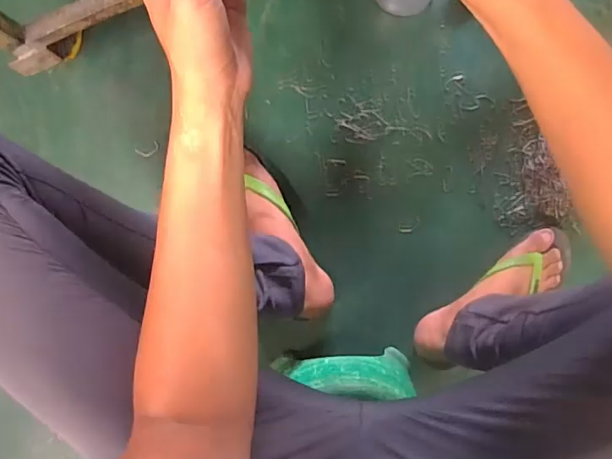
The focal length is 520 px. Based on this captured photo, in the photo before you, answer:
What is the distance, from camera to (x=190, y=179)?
0.335 meters

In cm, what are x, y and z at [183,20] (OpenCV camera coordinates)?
(-7.7, -12.6, 29.7)

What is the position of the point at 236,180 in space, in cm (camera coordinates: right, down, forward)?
(-4.7, -3.3, 35.3)

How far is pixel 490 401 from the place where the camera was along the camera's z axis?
39.2 centimetres

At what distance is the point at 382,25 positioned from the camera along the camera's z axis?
73.2 cm

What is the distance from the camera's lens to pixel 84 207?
0.400 meters

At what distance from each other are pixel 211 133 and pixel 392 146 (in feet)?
1.458

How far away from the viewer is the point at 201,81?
0.317 metres

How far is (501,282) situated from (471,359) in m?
0.128

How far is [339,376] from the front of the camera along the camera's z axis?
0.604 meters

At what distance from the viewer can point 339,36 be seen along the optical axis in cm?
73.1

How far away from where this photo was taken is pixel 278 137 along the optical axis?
0.730 meters

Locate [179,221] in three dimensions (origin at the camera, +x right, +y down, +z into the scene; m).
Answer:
(-0.083, -0.003, 0.338)

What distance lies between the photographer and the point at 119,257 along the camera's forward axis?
41.5cm
